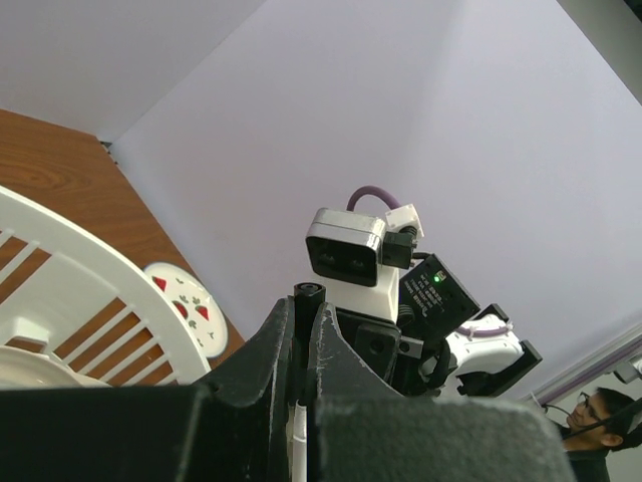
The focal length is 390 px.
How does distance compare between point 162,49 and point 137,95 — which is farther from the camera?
point 137,95

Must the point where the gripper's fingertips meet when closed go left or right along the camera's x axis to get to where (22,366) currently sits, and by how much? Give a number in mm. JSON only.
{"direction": "left", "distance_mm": 251}

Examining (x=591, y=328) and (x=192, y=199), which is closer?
(x=591, y=328)

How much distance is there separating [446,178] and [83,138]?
2.531 feet

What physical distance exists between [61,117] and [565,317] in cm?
109.2

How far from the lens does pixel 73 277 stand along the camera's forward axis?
39.1cm

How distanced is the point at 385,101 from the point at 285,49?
25.4cm

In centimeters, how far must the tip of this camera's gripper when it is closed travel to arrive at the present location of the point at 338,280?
9.2

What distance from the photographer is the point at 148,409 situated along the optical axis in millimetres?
40

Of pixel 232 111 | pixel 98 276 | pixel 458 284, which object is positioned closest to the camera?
pixel 458 284

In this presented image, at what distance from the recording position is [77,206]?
26.00 inches

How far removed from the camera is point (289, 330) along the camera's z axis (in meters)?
0.110

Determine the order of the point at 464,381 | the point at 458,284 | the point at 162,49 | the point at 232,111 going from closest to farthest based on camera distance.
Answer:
1. the point at 458,284
2. the point at 464,381
3. the point at 162,49
4. the point at 232,111

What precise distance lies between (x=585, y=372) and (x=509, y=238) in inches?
12.02

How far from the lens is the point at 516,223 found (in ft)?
2.631

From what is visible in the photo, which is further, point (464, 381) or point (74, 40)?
point (74, 40)

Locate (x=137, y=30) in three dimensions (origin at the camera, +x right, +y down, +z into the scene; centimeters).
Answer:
(-34.6, -39.0, 70.6)

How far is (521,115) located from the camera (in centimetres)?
78.6

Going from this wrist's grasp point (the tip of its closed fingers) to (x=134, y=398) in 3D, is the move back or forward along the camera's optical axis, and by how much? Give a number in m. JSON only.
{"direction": "back", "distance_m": 0.109}

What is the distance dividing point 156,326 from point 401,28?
753 mm

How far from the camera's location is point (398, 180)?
83.8 cm

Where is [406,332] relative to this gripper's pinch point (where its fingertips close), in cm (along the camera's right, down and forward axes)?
(6.7, 4.2, 14.4)

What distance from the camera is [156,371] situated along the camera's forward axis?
0.443 m

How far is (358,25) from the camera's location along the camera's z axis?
83.2 cm

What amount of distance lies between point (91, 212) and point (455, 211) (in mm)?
699

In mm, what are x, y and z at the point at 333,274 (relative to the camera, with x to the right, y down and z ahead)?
(4, 18, 236)

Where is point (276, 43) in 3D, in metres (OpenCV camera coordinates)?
(-0.114, -0.446, 0.866)
